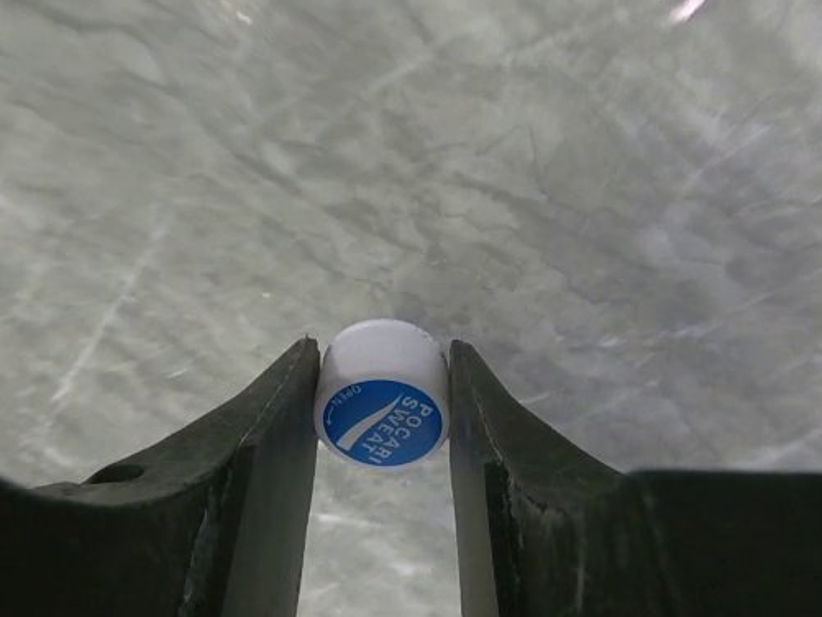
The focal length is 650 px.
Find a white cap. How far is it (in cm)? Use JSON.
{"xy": [381, 406], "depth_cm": 12.9}
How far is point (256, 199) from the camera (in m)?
0.16
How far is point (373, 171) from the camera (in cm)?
15.4
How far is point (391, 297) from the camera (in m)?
0.17
